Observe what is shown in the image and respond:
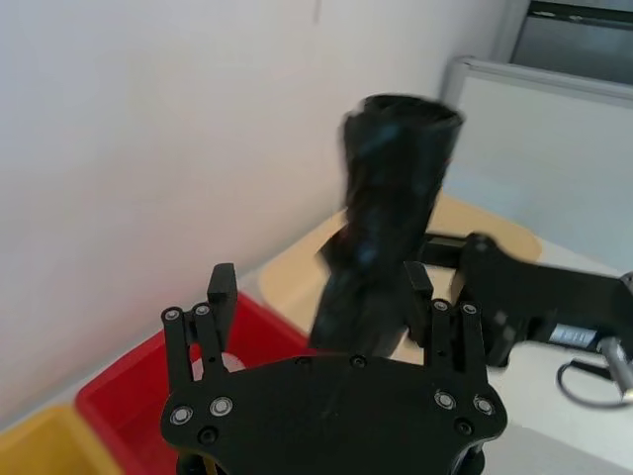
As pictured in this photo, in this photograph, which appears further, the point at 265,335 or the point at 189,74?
the point at 265,335

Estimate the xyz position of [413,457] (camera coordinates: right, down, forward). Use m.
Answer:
(0.023, 0.054, 0.093)

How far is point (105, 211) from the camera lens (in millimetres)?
356

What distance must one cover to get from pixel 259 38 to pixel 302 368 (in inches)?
15.46

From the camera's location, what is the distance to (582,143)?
0.737m

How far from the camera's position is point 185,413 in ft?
0.336

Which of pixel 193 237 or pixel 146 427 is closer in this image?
pixel 146 427

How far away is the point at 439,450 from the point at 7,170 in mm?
335

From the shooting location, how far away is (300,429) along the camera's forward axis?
0.322ft

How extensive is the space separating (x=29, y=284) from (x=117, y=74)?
190 mm

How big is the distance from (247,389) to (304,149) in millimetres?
483

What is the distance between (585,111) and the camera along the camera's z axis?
714mm

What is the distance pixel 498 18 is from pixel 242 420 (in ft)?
3.859

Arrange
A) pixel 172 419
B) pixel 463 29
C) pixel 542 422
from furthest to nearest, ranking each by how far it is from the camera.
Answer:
pixel 463 29 > pixel 542 422 > pixel 172 419

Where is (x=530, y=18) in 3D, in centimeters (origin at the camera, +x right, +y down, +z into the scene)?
(53.7, -53.9, 97.5)

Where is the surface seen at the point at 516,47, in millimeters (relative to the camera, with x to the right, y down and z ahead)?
(524, -484, 1019)

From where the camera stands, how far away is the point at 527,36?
0.992 meters

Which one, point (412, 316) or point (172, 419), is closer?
point (172, 419)

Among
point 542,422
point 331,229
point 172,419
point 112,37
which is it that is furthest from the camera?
point 331,229

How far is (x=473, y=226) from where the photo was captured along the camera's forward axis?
0.616m

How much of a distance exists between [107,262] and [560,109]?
800mm

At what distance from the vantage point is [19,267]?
1.030 ft

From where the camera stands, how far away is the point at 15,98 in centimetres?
27.0
